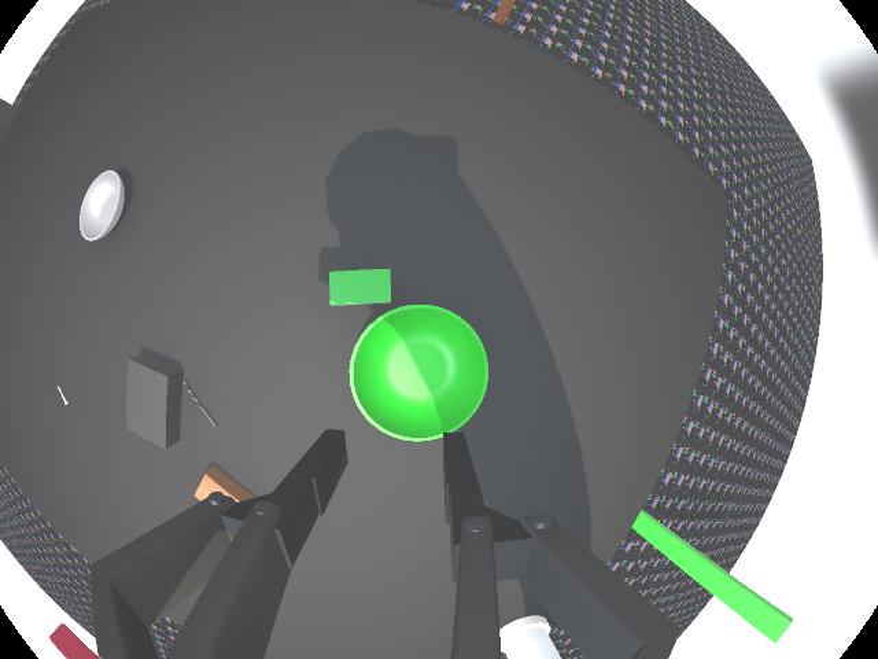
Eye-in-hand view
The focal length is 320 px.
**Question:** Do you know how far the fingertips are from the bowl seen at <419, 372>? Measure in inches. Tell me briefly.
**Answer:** Estimated at 6.9 inches.

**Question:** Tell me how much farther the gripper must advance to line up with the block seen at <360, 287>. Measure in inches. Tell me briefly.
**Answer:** Approximately 5.9 inches.

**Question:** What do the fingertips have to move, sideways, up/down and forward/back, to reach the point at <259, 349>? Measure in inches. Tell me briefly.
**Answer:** 6.0 inches left, 0.3 inches up and 6.2 inches forward in the gripper frame.

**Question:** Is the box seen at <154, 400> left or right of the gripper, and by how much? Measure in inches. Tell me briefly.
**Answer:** Close to 10.5 inches left.

